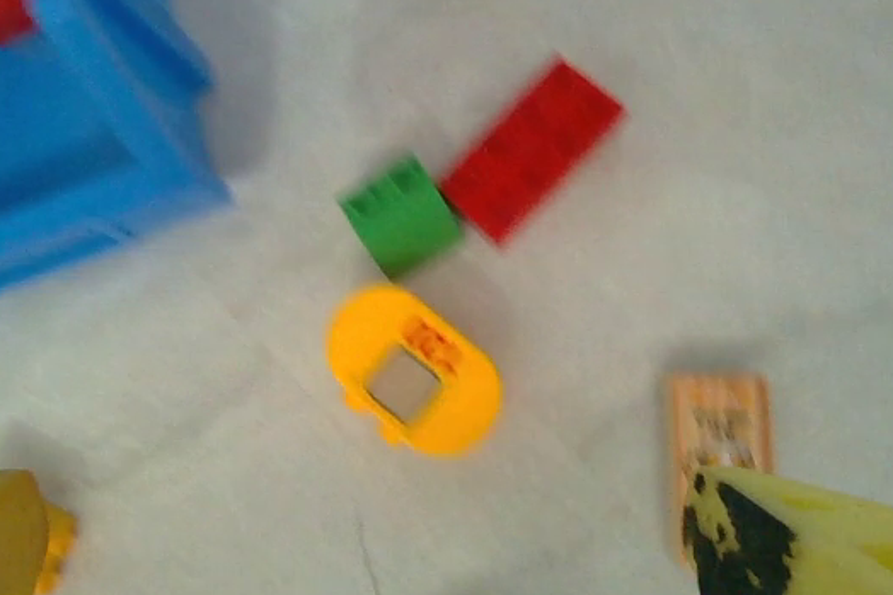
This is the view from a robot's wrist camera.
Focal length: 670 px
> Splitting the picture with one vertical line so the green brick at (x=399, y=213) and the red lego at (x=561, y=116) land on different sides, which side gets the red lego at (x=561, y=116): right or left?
Right.
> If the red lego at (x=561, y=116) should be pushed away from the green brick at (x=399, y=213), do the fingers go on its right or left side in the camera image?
Left.
